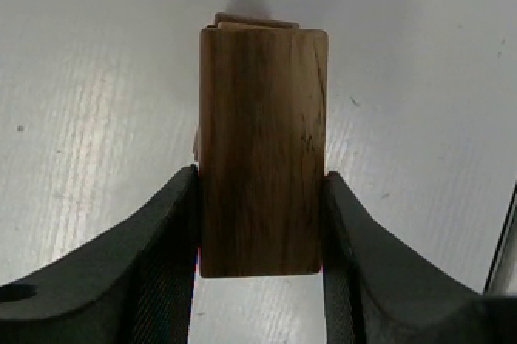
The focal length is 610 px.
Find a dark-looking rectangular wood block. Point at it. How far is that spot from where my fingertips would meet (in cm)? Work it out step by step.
Where the fingertips would meet: pixel (260, 179), depth ≈ 14.9 cm
Dark-looking rectangular wood block: pixel (261, 104), depth ≈ 14.0 cm
Forward = object depth - fingertip depth = 14.0 - 14.9 = -0.9 cm
Right of the fingertips ≈ 0.1 cm
Down from the fingertips ≈ -1.8 cm
Distance = √(forward² + right² + down²) = √((-0.9)² + 0.1² + (-1.8)²) = 2.0 cm
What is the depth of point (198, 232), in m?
0.137
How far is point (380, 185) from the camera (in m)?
0.347
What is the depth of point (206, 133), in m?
0.139
